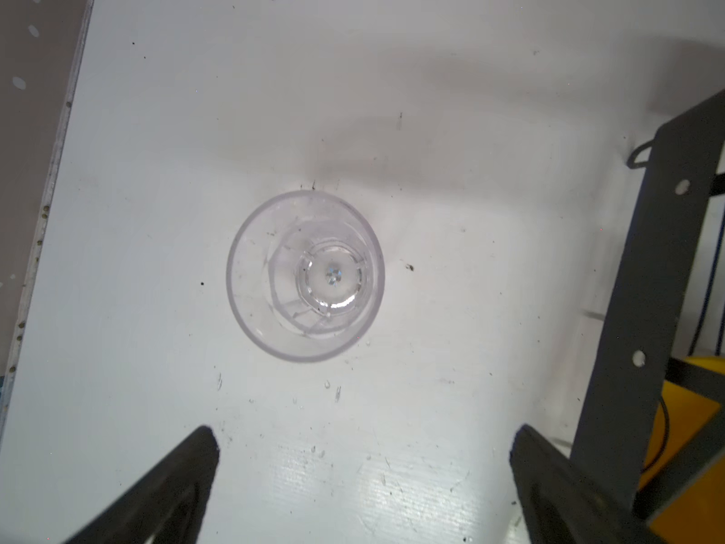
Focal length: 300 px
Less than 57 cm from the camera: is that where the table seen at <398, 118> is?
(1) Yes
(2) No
(1) Yes
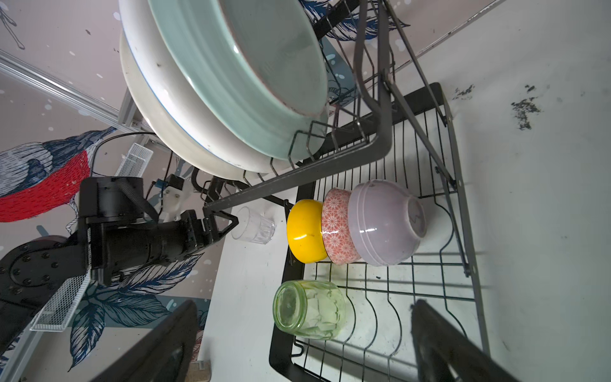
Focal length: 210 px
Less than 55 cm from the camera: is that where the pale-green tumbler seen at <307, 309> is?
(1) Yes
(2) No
(1) Yes
